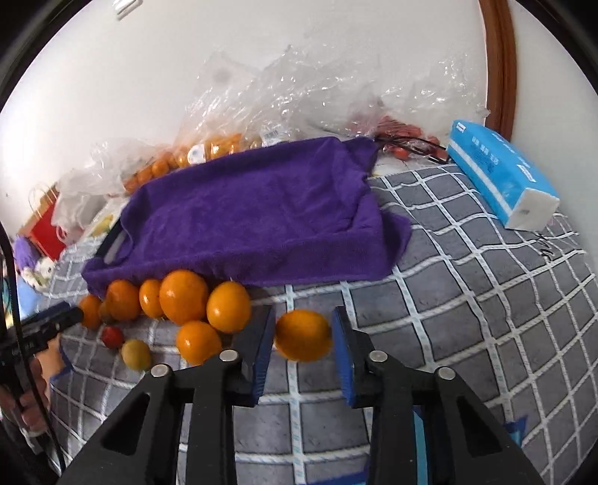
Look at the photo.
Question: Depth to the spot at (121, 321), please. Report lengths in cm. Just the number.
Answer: 16.6

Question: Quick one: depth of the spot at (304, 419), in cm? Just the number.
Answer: 10.6

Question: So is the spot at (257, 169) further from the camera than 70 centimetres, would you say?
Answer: No.

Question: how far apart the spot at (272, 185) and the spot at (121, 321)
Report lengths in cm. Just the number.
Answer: 23.4

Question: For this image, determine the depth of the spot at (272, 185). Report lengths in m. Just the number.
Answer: 0.278

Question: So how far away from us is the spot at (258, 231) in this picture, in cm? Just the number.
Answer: 22.2

